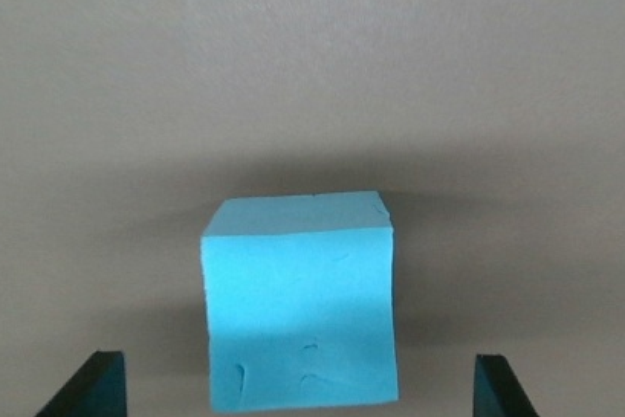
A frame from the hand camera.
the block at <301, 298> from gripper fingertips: 1.0in
